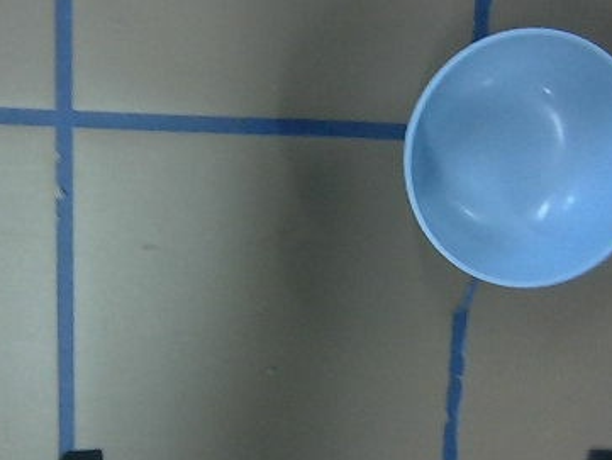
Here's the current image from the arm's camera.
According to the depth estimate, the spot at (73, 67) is 17.6 inches from the camera.
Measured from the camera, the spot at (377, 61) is 18.1 inches away.
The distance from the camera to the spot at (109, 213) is 18.4 inches.
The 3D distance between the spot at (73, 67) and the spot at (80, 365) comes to 7.2 inches.
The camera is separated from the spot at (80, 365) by 19.2 inches.
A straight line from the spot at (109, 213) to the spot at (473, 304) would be 9.1 inches long.
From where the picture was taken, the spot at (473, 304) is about 19.7 inches away.
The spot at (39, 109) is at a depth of 17.7 inches.
